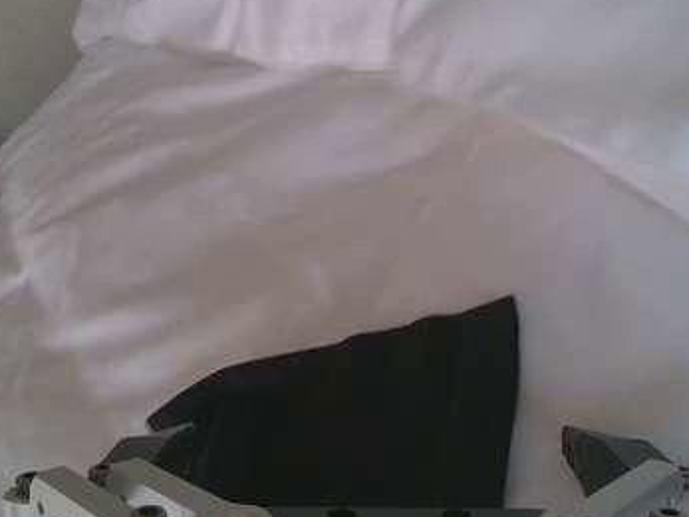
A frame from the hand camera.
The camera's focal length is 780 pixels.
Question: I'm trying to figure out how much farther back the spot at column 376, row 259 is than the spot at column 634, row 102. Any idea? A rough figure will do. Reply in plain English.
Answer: Estimated 12 cm.

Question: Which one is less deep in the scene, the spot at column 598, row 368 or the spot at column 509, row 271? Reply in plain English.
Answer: Looks like the spot at column 598, row 368.

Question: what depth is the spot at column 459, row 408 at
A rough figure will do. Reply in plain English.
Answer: It's about 25 cm away.

